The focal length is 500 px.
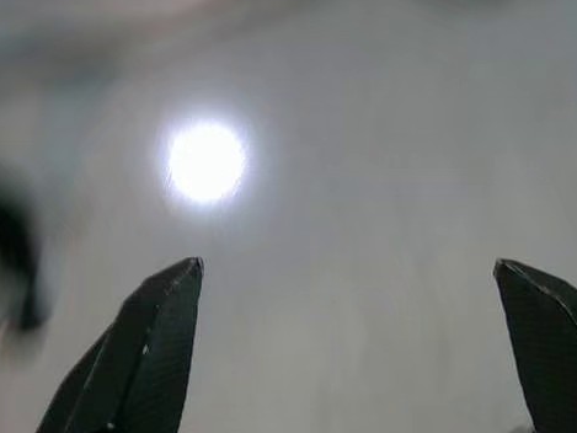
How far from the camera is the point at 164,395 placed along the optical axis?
86 mm

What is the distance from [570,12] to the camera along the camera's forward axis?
85.8cm

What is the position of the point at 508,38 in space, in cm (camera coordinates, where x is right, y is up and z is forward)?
(38.6, 31.2, 85.1)

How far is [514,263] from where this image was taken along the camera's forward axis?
10.7 centimetres

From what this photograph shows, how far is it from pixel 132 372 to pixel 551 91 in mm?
929

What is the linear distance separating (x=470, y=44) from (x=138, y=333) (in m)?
0.899

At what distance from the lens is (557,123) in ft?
2.717

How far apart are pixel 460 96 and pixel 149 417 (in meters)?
0.851

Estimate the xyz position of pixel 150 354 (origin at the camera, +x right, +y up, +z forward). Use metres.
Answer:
(-0.022, -0.022, 0.082)

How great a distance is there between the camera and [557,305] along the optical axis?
0.084 meters

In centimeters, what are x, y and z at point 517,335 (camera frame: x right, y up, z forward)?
(4.8, -2.5, 10.3)

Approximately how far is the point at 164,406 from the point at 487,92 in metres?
0.868

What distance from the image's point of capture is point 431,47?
2.784 ft

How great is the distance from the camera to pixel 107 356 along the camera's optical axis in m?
0.077

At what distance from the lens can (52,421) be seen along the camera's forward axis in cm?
6.9

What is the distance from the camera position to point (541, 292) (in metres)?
0.089

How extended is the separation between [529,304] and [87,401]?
0.079 m
